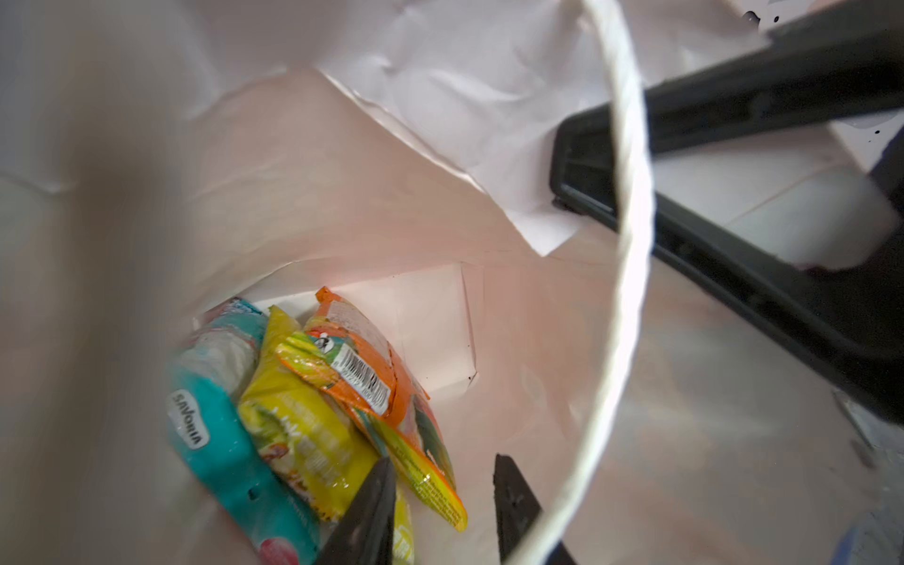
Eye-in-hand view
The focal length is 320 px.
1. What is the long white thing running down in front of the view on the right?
A twisted cord bag handle
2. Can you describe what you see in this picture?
I'm looking down into a white paper bag with a cord handle, with three colourful packets in teal, yellow and orange lying at the bottom and dark gripper parts in view.
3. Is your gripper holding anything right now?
No, nothing is held between the gripper's fingers.
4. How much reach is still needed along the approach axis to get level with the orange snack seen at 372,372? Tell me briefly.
It's 7.7 centimeters.
